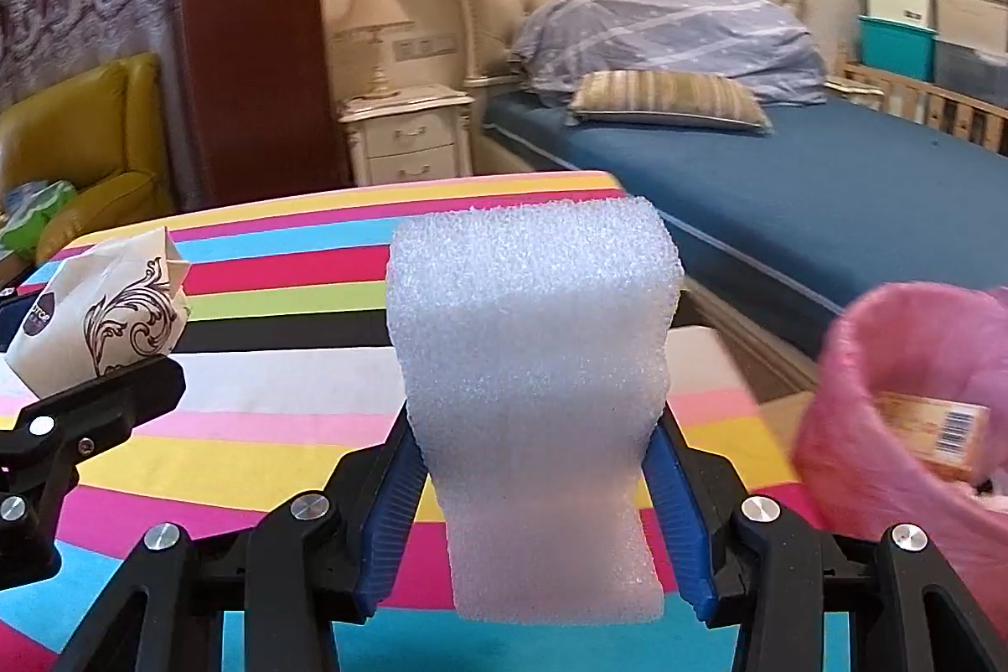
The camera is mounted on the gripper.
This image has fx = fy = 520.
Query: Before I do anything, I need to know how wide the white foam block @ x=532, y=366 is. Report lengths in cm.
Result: Maybe 5.1 cm.
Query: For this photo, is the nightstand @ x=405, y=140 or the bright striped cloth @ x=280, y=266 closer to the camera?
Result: The bright striped cloth is nearer.
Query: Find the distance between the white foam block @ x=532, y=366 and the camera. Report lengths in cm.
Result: Maybe 9.4 cm.
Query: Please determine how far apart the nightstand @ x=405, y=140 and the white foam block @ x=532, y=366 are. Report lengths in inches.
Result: approx 67.8 in
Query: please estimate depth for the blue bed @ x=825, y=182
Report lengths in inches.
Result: It's roughly 36.4 in from the lens.
